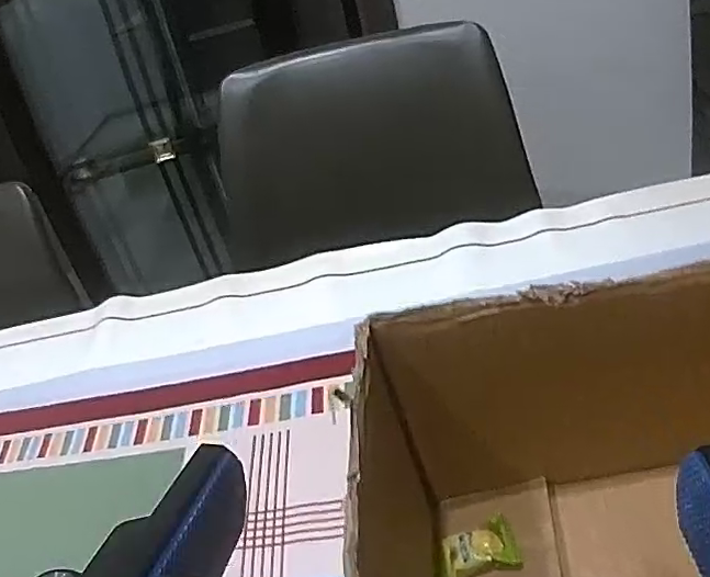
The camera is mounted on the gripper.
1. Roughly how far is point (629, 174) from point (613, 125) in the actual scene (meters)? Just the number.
0.13
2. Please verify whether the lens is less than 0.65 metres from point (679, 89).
No.
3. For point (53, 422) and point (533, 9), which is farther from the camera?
point (533, 9)
